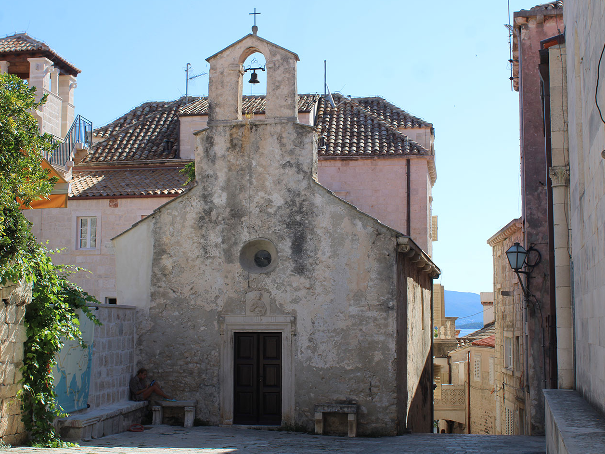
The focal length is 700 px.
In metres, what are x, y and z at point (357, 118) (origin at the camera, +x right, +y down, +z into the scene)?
(2.05, -4.06, 26.21)

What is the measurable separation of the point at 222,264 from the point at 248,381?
241 cm

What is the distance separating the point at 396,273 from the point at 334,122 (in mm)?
13410

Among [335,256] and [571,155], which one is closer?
[571,155]

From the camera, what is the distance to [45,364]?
10378mm

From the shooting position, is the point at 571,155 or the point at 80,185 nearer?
the point at 571,155

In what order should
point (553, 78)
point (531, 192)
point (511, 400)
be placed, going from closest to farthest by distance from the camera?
point (553, 78)
point (531, 192)
point (511, 400)

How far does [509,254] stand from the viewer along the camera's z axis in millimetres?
15573

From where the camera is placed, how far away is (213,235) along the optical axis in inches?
566

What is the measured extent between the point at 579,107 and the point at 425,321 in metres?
10.3

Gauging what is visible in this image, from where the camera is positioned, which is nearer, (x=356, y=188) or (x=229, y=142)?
(x=229, y=142)

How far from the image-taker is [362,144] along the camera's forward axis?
24.6 metres

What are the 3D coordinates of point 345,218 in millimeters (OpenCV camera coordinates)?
(858, -162, 13871)

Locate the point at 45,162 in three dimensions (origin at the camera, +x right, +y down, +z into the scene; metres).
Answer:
(-4.42, -1.10, 12.00)

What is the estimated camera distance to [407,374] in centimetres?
1467

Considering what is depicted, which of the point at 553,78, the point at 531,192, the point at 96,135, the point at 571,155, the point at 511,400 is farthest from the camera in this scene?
the point at 96,135

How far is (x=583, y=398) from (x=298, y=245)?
6605mm

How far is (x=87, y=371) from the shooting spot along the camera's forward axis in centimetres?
1180

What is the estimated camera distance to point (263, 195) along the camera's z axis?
14.3 m

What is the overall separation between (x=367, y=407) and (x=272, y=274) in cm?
317

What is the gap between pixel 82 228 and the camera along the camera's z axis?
23179mm

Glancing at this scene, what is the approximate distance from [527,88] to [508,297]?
9.25 m

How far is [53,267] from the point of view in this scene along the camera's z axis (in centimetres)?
1077
